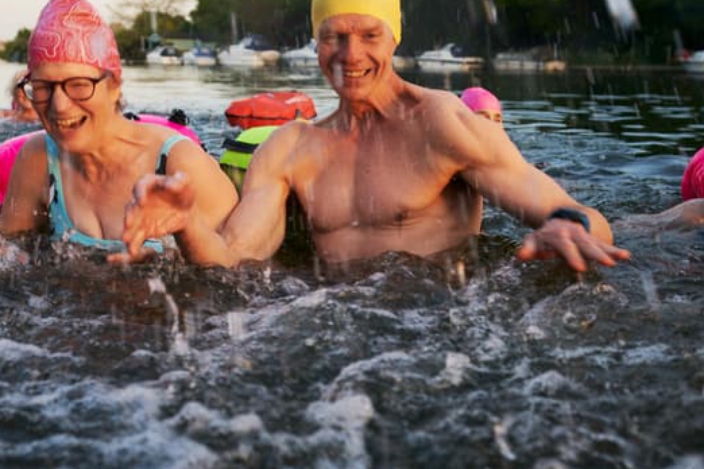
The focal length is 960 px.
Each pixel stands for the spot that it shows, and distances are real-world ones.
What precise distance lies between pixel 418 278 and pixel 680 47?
49.7 meters

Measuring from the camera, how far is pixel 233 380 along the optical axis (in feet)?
12.3

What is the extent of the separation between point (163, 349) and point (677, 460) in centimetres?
215

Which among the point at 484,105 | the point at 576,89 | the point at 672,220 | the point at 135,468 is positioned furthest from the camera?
the point at 576,89

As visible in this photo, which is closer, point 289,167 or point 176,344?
point 176,344

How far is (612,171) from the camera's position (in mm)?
12018

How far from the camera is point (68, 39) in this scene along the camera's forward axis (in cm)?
462

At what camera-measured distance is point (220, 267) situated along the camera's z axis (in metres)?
5.02

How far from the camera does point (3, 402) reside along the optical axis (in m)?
3.50

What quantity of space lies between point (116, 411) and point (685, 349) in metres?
2.38

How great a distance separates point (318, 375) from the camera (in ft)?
12.6

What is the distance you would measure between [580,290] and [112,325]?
2.39 metres

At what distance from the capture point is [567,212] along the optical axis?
15.6 ft

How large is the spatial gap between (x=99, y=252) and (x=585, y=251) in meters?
2.65

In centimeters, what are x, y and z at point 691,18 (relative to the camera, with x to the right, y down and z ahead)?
(1765, -1127, 4974)

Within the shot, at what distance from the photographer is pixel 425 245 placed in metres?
5.59

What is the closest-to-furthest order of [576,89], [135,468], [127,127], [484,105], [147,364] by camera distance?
[135,468], [147,364], [127,127], [484,105], [576,89]

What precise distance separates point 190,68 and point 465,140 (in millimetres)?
75507

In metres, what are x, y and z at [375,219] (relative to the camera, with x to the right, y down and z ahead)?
(0.14, -0.09, 5.52)

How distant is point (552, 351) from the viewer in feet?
13.5

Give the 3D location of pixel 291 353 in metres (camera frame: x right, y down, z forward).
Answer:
(-0.25, 0.50, 4.09)

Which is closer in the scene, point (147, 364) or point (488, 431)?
point (488, 431)

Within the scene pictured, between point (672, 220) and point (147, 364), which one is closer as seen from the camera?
point (147, 364)
